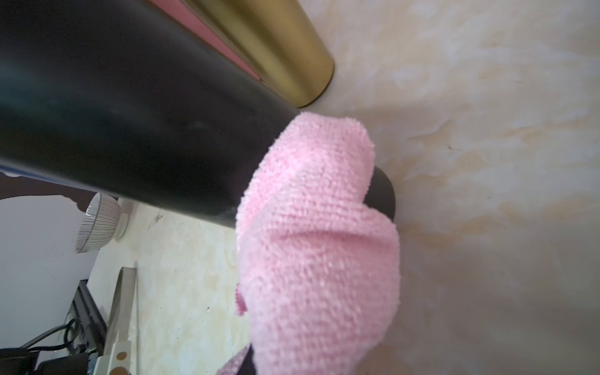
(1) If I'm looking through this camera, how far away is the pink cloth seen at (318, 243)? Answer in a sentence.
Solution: That's 5.5 cm.
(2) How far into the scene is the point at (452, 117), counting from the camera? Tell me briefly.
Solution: Maybe 14.0 cm.
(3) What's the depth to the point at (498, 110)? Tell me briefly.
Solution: Roughly 12.7 cm from the viewpoint.
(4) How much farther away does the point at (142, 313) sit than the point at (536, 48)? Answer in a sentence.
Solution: The gap is 18.9 cm.
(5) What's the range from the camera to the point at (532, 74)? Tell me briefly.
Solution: Maybe 12.2 cm.
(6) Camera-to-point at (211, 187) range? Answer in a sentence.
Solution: It's about 7.3 cm away.
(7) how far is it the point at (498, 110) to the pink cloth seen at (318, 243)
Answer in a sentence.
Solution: The distance is about 14.8 cm.
